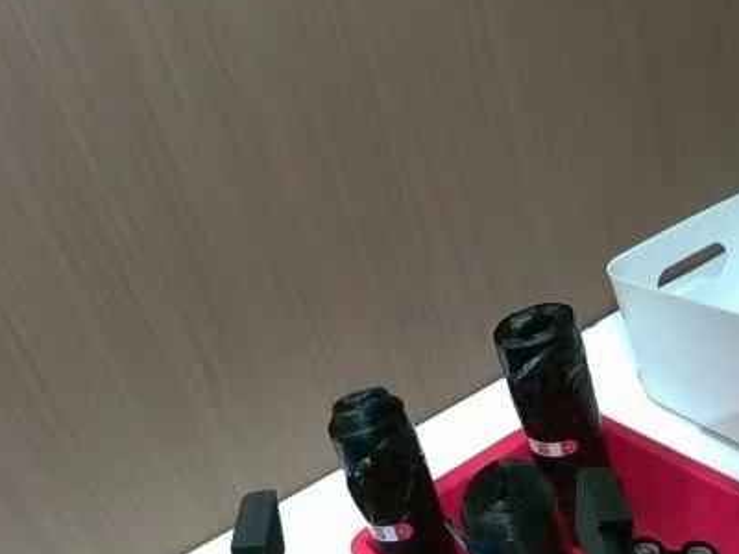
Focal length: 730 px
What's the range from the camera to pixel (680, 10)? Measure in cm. 67.7 cm
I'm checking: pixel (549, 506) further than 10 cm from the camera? yes
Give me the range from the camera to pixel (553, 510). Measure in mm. 272 mm
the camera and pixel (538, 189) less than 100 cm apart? yes
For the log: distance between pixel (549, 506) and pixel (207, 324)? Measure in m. 0.342 m
